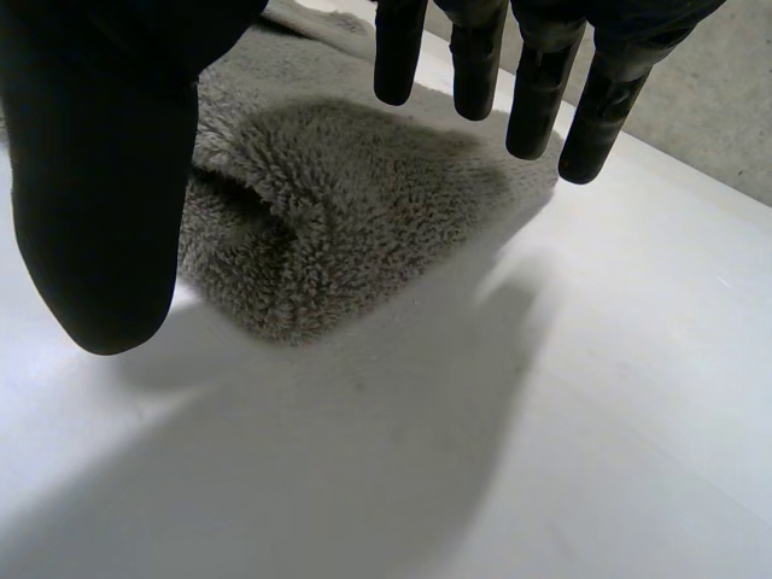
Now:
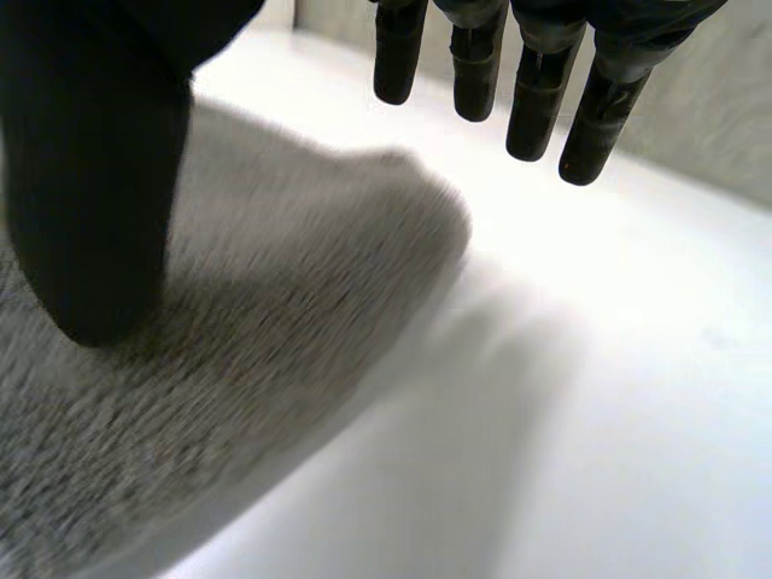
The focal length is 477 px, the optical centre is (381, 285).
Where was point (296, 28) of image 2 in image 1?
out of view
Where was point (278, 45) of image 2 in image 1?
out of view
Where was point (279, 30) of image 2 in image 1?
out of view
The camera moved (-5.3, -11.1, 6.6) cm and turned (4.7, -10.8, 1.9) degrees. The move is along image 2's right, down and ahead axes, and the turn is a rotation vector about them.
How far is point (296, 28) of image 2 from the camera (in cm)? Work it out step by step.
In image 1: out of view, so can't triangulate
Depth ≈ 83.2 cm
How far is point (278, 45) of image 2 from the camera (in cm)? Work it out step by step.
In image 1: out of view, so can't triangulate
Depth ≈ 71.7 cm
